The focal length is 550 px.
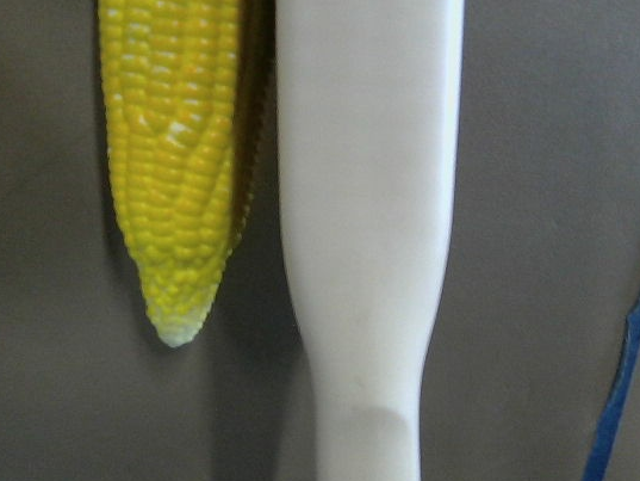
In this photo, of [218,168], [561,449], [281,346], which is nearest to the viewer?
[218,168]

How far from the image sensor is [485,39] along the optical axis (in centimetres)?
19.6

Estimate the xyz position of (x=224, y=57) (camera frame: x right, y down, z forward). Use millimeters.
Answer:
(-25, -48, 145)

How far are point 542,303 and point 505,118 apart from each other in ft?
0.24

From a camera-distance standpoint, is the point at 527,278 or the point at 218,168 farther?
the point at 527,278

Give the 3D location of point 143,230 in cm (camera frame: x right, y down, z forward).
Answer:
(-5.0, -0.3, 15.6)

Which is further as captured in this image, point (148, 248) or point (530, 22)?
point (530, 22)

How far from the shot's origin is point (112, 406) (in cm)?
20.7

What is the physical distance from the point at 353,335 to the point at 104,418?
0.13 meters

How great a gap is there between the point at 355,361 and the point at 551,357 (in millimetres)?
135

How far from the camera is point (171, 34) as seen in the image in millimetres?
141

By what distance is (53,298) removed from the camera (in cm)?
19.6

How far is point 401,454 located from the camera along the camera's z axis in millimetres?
125

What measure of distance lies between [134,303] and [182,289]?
4.3cm

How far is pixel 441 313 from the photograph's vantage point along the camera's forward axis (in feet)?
0.71

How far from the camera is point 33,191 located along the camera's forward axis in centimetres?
18.8

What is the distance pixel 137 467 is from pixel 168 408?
28 mm

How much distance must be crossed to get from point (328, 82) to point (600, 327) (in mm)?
169

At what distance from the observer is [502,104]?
0.660 ft

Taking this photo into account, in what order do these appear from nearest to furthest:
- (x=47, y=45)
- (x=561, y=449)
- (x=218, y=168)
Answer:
(x=218, y=168) < (x=47, y=45) < (x=561, y=449)

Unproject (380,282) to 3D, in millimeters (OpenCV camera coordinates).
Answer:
(13, 9, 120)

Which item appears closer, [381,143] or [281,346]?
[381,143]

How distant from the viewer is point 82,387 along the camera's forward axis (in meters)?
0.20
